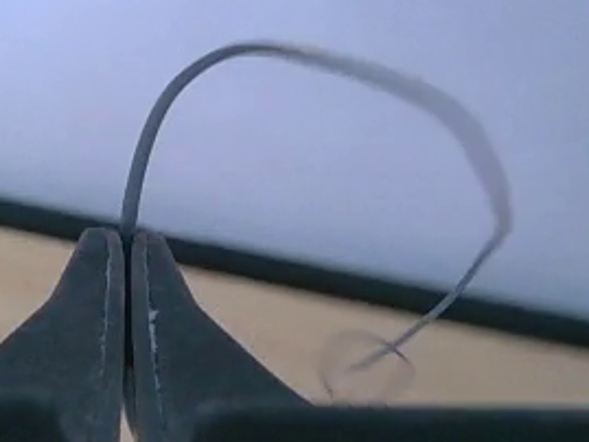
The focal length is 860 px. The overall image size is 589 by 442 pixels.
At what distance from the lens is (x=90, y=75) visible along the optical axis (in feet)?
1.722

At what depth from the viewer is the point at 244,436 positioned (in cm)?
3.4

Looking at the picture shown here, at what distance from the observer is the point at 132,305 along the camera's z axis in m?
0.107

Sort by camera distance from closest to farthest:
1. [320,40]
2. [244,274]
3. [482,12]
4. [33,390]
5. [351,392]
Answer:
[33,390] < [482,12] < [320,40] < [351,392] < [244,274]

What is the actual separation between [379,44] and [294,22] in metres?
0.046

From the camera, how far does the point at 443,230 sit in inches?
23.92

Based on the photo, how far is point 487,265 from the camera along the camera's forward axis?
25.03 inches

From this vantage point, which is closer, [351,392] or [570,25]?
[570,25]

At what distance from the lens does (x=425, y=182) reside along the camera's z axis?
1.854ft

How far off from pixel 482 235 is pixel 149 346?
0.531 meters

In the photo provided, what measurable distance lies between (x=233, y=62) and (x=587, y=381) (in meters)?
0.324

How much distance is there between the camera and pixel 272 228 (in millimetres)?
640

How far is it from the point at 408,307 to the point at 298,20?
0.846 ft

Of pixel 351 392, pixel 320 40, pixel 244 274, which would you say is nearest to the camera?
pixel 320 40

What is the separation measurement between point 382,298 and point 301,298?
6.1 centimetres

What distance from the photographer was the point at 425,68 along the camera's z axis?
474 millimetres

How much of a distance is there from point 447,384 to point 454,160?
0.516 ft

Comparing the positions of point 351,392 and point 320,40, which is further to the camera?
point 351,392

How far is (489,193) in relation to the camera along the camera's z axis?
0.564 m

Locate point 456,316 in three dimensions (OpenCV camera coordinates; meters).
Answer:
(0.112, 0.066, 0.643)

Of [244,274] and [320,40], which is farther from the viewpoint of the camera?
[244,274]

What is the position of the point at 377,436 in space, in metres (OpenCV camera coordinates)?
(0.003, 0.008, 0.035)

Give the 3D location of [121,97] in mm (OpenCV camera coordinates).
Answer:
(-110, -79, 538)
